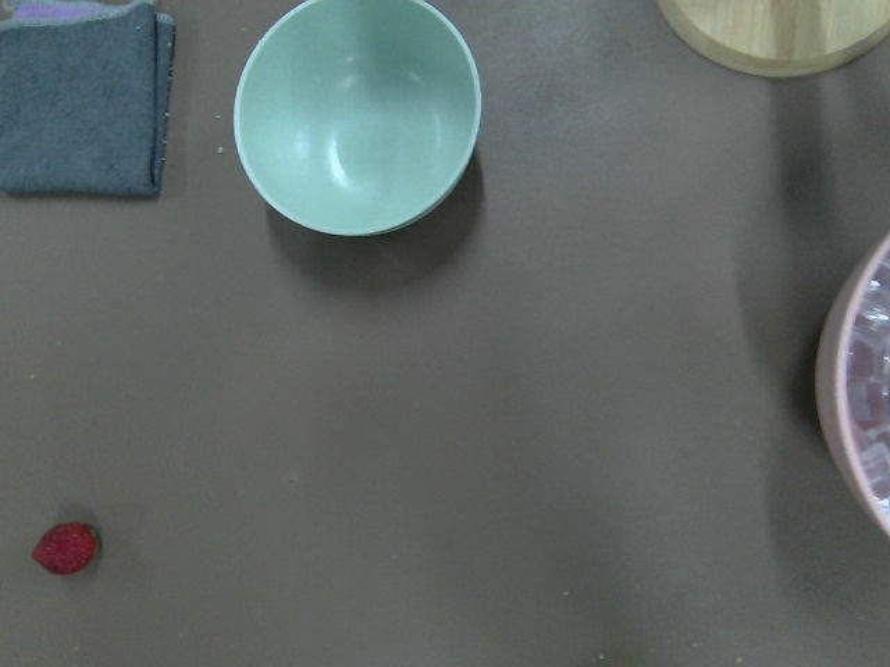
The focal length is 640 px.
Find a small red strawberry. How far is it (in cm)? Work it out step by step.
Location: (66, 549)
Edges: (49, 529), (86, 566)
Apparent size = sqrt((86 - 49)^2 + (566 - 529)^2) = 52 px
Real size ≈ 3.1 cm
Distance from the camera = focal length * real size / apparent size = 640 * 3.1 / 52 = 38.2 cm
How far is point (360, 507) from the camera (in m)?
0.378
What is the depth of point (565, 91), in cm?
37.5
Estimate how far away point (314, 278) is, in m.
0.390
